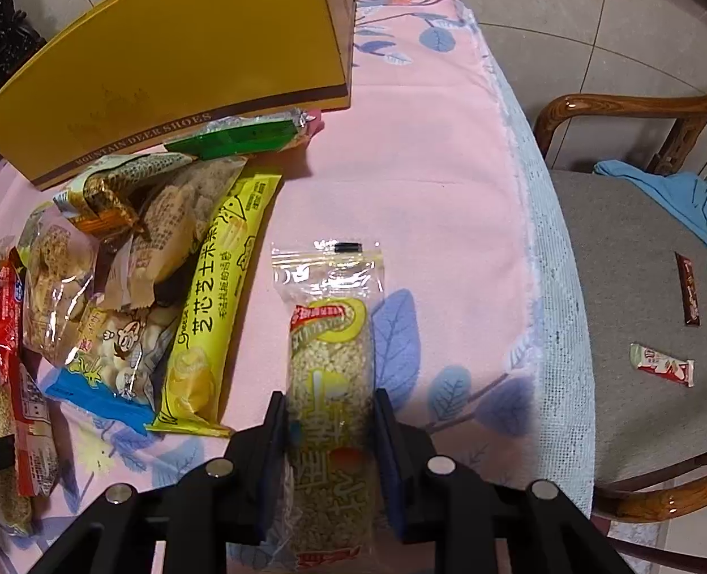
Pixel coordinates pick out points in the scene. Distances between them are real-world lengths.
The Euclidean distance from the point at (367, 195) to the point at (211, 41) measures 0.126 m.
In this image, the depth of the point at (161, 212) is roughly 0.126 m.
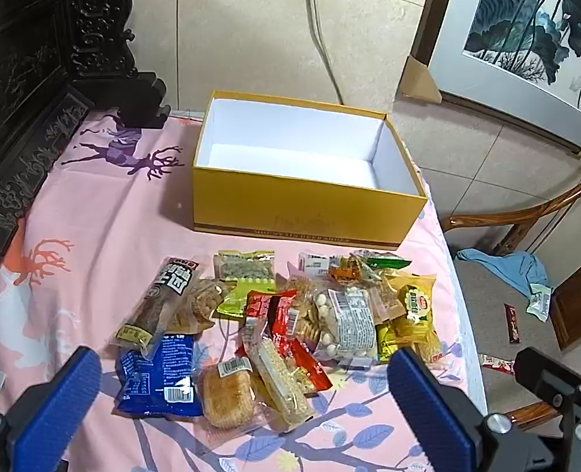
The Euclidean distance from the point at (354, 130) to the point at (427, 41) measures 0.248 m.
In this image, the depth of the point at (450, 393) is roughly 0.087 m.
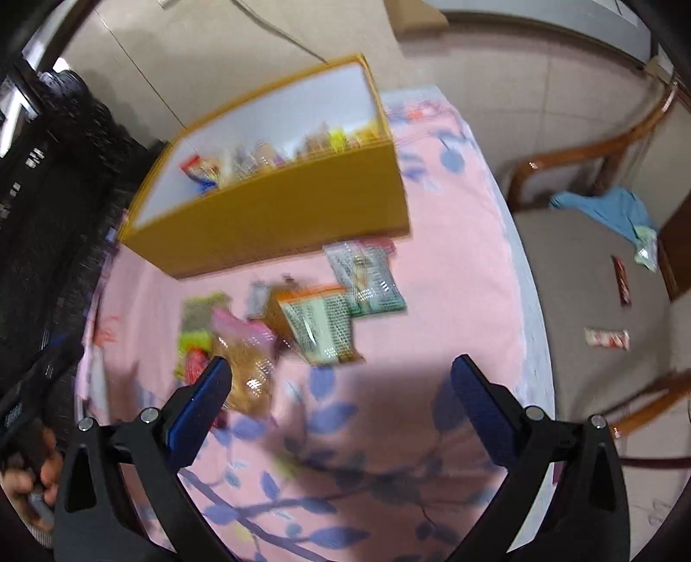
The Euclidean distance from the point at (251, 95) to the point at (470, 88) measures 0.409 m.
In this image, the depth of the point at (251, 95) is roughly 0.298 m.
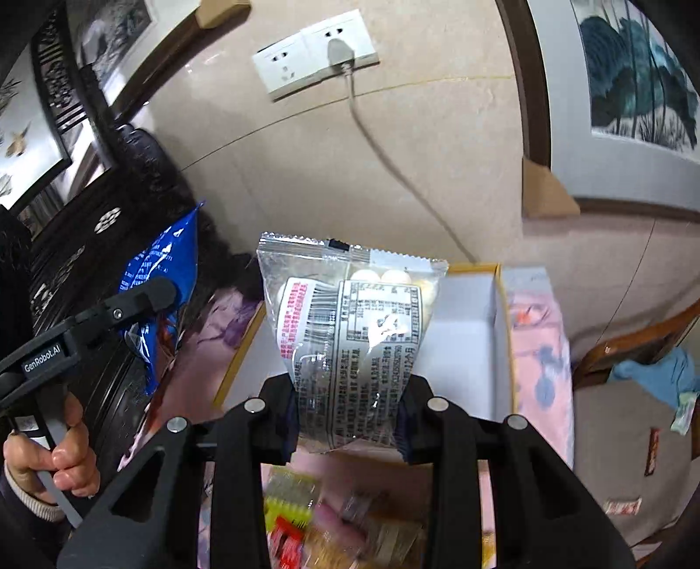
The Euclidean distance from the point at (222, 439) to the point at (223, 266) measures 0.529 m.
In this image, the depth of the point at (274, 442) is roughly 0.065 m.
